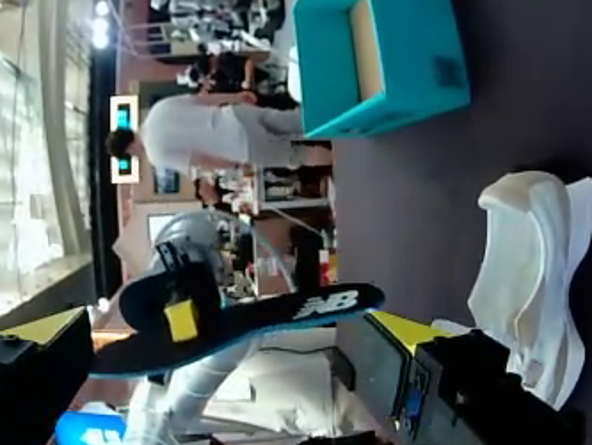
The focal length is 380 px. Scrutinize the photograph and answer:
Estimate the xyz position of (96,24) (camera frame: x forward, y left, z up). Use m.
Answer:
(5.225, 3.415, 3.480)

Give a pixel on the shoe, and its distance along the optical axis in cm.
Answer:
(530, 278), 29.8 cm

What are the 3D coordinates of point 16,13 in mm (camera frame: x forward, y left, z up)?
(4049, 4374, 3316)

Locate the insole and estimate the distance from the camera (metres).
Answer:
(246, 315), 0.311 metres

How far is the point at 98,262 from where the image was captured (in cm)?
654.6

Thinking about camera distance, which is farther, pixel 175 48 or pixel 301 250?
pixel 175 48

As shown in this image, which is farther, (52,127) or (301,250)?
(52,127)

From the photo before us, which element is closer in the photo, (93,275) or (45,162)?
(45,162)

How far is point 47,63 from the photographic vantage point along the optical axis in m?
4.779

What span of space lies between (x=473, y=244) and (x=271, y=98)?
9.099 feet

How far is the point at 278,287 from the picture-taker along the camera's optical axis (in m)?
2.850

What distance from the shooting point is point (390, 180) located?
2.333ft

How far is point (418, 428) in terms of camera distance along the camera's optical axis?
8.1 centimetres

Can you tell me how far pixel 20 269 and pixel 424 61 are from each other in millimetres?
6801

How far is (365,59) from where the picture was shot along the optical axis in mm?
726

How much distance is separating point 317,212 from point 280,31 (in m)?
2.741

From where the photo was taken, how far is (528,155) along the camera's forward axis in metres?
0.366

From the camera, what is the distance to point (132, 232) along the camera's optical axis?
265.44 inches

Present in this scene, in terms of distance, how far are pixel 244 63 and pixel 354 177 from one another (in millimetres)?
3130
